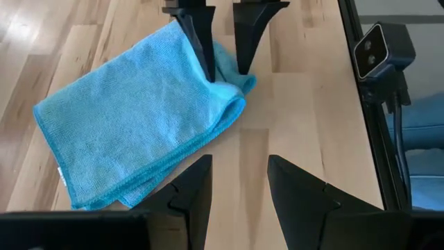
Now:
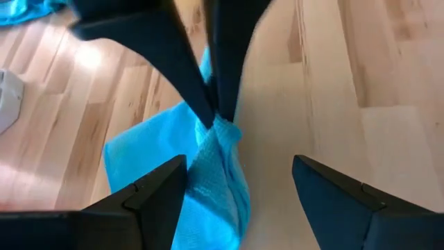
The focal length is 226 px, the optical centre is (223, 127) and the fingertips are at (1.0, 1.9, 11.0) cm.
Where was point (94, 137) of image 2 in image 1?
[36, 87]
